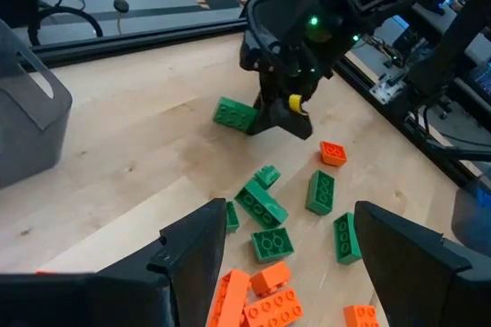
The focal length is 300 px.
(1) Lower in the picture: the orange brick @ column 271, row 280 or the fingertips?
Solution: The orange brick @ column 271, row 280.
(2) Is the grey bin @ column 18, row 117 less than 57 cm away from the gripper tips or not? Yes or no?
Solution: Yes.
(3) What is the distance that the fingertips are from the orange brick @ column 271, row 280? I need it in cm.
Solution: 21.8 cm.
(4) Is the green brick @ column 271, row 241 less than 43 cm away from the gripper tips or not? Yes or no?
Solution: Yes.
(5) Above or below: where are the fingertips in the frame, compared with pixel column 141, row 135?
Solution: Below.
